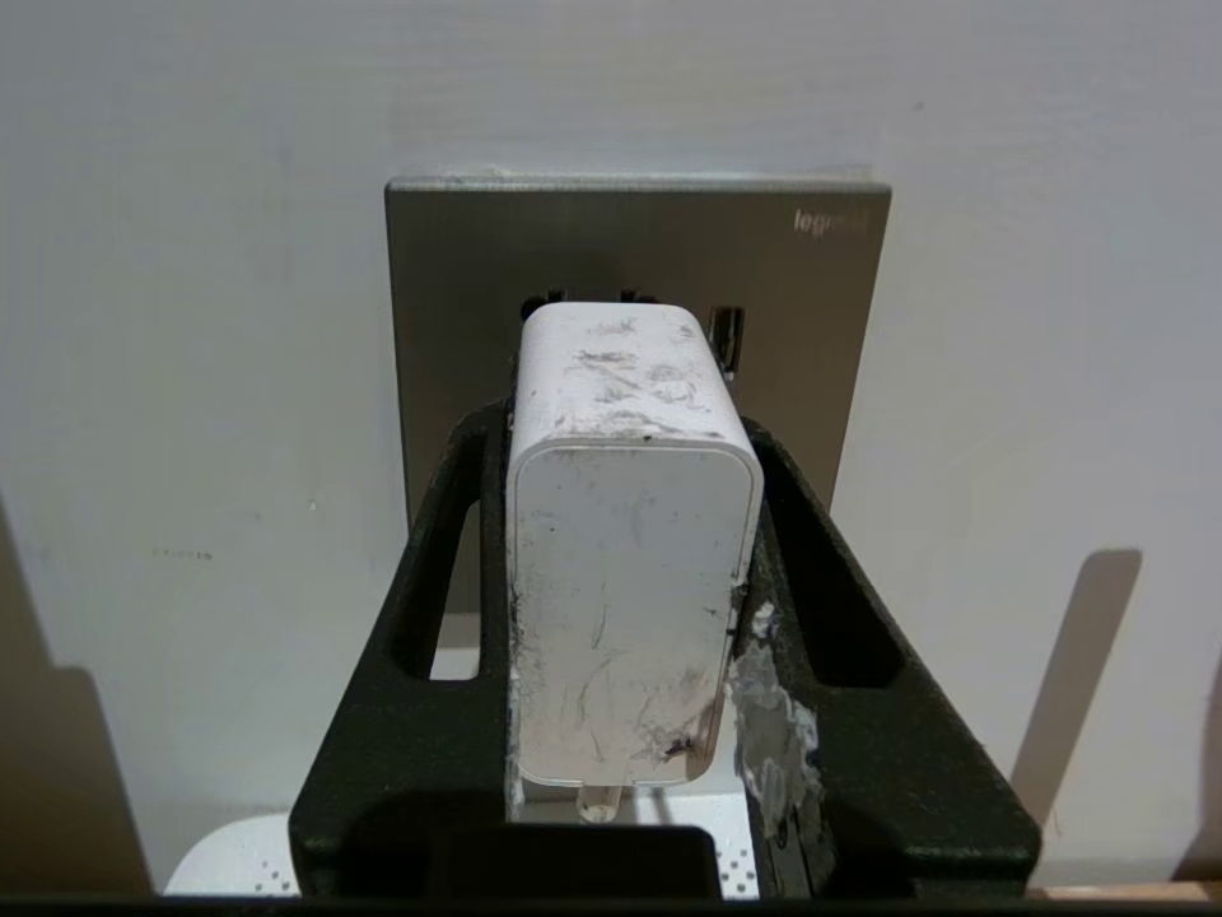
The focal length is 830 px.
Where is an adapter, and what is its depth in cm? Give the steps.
Location: (632, 573)
Endpoints: (507, 560), (750, 560)
Size in the image = 750 - 507 = 243 px
Real size: about 2.9 cm
Depth = focal length * real size / size in the image = 830 * 2.9 / 243 = 9.9 cm
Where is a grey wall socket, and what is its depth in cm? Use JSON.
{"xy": [821, 330], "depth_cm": 15.8}
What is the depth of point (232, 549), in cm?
18.9
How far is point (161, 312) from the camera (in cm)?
16.5
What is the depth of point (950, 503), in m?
0.18
